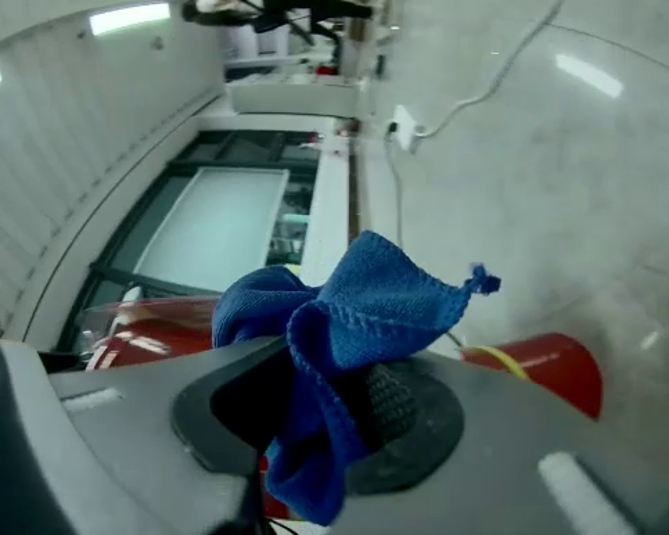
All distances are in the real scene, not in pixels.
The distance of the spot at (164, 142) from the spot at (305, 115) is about 1.93 metres.
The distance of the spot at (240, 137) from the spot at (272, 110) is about 0.64 metres.
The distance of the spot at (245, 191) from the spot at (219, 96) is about 2.70 metres.
